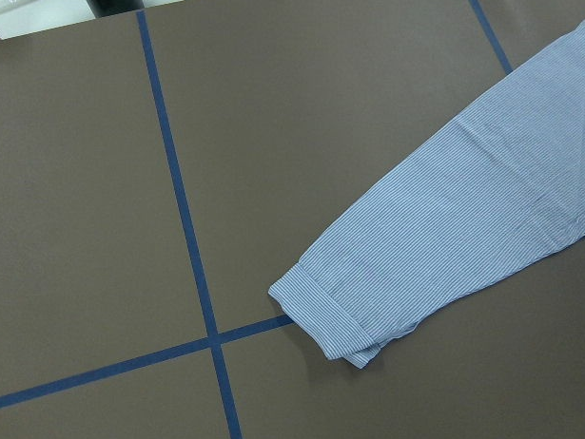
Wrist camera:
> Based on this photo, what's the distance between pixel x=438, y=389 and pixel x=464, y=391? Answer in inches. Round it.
Roughly 1 inch.
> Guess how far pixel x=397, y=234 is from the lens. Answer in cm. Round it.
Roughly 45 centimeters.
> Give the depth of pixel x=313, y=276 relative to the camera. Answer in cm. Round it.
Roughly 44 centimeters.
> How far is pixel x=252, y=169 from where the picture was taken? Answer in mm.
Roughly 475 millimeters.
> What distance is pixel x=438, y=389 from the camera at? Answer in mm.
Roughly 413 millimeters.
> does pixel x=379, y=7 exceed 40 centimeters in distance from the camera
Yes.
